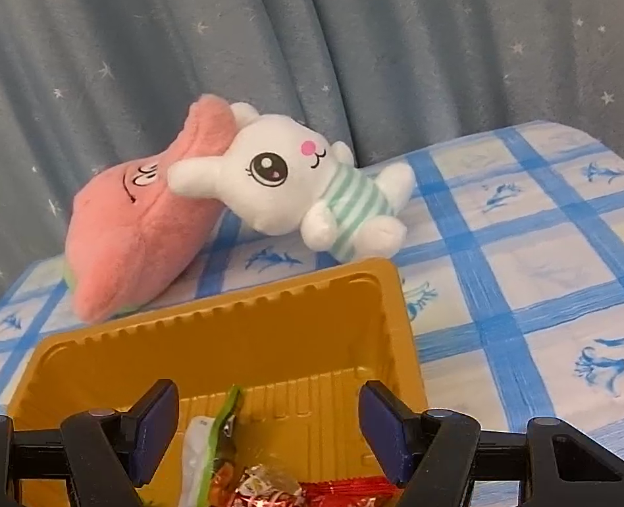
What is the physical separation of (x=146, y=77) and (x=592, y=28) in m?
0.627

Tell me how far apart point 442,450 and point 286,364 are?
0.243 meters

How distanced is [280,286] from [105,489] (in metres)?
0.239

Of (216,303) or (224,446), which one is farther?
(216,303)

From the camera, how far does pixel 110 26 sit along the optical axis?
0.578 meters

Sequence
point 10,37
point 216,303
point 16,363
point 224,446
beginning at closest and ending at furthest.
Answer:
point 224,446 < point 216,303 < point 16,363 < point 10,37

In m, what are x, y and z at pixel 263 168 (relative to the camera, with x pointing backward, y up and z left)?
(-0.361, 0.063, 0.035)

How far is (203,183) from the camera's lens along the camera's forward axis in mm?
370

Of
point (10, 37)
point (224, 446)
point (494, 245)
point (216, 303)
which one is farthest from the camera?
point (10, 37)

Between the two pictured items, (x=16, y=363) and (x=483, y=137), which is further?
(x=483, y=137)

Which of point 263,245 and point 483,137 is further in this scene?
point 483,137

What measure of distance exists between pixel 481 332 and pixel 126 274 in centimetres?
28.1

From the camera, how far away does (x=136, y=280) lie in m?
0.398

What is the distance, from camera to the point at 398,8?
502mm

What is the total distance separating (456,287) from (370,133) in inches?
12.51

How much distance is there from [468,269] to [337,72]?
1.085 ft

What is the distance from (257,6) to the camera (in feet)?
1.643

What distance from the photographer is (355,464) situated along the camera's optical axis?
25.7 centimetres

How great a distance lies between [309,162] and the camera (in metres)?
0.376

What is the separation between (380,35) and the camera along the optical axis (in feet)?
1.780

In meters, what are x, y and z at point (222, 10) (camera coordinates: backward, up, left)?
(-0.492, 0.270, 0.094)

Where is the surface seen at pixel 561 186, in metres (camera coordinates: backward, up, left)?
(-0.427, 0.065, -0.240)

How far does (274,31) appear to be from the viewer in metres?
0.527
